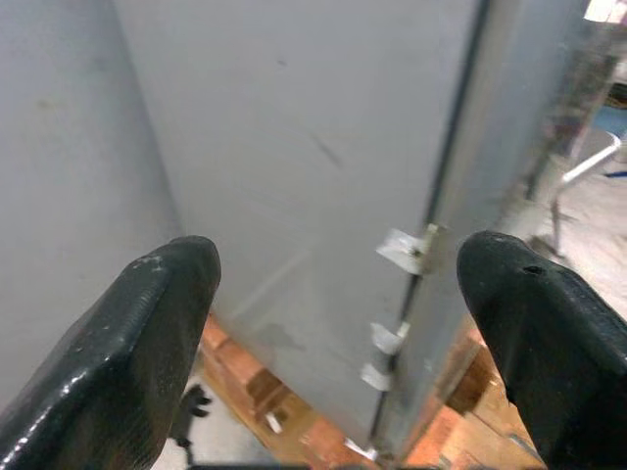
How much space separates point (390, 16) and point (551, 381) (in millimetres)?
212

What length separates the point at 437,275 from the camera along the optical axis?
30.5 centimetres

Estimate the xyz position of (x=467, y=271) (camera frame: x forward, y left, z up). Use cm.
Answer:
(9.8, -3.7, -0.9)

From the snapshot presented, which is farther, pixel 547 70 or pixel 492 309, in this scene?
pixel 547 70

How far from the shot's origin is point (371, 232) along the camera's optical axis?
1.078 ft

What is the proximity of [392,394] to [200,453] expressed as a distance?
56.0 cm

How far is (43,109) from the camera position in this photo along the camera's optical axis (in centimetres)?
47.3

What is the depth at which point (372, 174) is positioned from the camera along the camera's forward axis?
0.294 meters

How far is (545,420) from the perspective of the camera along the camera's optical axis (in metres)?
0.071

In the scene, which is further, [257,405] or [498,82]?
[257,405]

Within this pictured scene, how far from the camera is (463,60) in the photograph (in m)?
0.206

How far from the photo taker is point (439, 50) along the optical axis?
0.696 ft

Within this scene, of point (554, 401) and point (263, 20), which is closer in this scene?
point (554, 401)

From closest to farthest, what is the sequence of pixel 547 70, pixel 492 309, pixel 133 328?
1. pixel 133 328
2. pixel 492 309
3. pixel 547 70

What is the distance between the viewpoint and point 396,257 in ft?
1.063

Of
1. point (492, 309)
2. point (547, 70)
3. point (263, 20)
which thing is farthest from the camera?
point (263, 20)

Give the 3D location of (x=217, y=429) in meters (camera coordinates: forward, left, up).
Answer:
(0.864, 0.216, -0.422)

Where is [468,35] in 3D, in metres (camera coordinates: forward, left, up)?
(0.198, -0.076, 0.100)

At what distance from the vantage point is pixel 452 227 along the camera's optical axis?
0.269 meters

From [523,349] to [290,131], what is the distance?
28.8cm

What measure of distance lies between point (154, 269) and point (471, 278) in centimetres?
7.1

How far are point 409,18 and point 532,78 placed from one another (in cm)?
7.2

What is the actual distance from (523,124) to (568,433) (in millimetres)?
199
